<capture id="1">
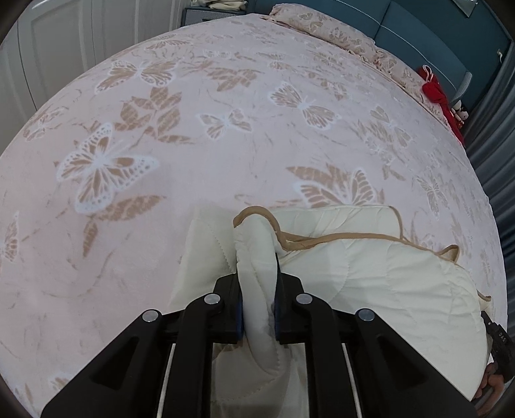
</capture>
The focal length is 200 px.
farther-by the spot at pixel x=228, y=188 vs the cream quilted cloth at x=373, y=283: 0.038 m
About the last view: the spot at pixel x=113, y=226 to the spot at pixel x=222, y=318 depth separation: 0.064 m
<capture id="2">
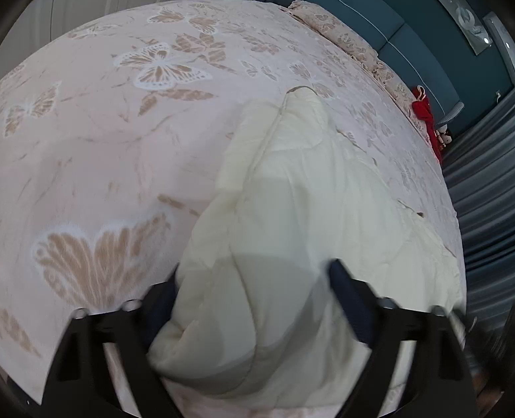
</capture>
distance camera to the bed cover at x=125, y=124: 0.127 m
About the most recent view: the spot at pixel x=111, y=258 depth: 0.093 m
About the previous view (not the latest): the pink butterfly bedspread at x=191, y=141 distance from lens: 0.197 m
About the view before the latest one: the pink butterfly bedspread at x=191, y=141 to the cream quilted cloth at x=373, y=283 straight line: 0.221 m
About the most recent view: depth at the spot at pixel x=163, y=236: 0.115 m
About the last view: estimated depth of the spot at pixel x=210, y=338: 0.077 m
